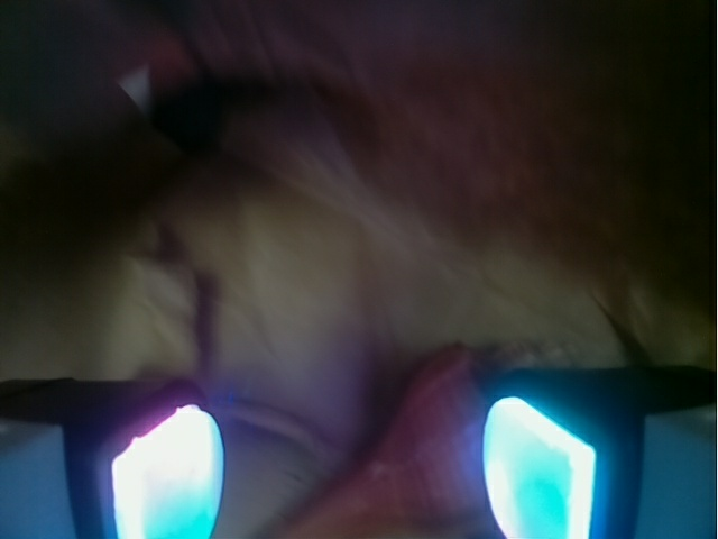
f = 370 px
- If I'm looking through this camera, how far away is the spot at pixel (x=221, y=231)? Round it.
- about 3 inches
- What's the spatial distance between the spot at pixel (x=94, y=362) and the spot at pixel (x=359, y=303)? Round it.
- about 2 inches
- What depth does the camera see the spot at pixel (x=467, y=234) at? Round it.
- about 4 inches
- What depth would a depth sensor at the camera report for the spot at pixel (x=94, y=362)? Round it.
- about 3 inches
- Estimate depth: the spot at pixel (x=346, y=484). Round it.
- about 3 inches
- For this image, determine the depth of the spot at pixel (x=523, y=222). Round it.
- about 4 inches
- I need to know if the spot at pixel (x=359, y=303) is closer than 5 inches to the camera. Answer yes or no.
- yes
